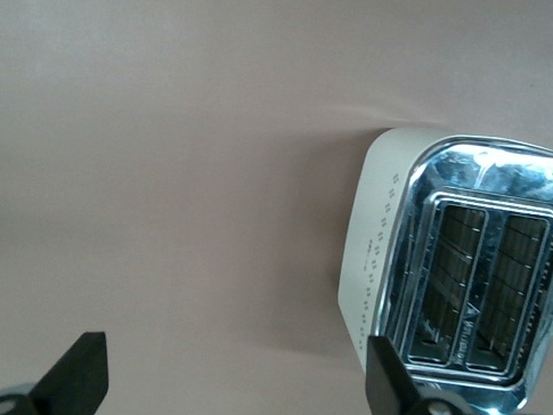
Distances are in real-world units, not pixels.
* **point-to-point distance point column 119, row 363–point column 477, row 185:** 477 millimeters.
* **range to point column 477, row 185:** 350 millimeters.
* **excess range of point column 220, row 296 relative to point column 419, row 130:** 95 millimeters.
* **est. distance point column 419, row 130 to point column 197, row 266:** 303 millimeters.
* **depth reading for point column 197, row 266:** 548 millimeters.
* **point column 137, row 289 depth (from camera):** 552 millimeters.
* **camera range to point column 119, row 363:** 573 millimeters.
